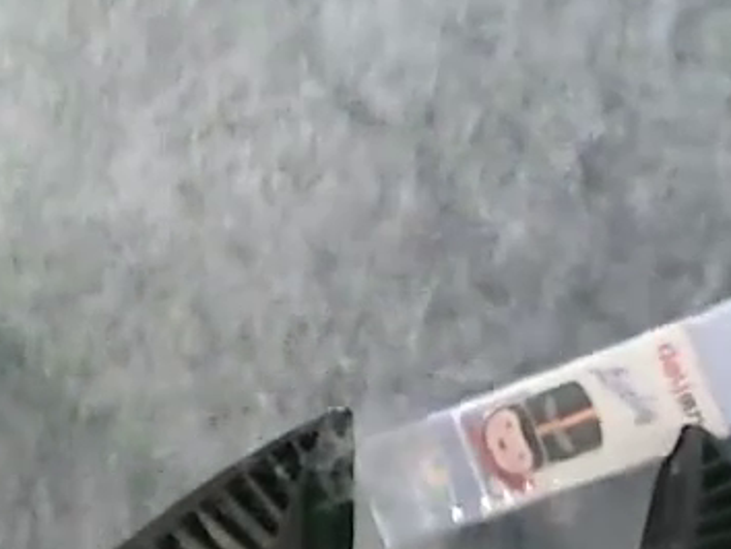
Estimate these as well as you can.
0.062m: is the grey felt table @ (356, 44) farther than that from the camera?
yes
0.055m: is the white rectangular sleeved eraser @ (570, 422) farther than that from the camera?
yes
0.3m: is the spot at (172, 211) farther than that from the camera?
no
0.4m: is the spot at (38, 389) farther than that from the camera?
no
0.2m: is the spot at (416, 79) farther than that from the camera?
no
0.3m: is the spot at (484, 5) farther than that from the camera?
no
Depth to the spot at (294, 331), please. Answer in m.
0.157m
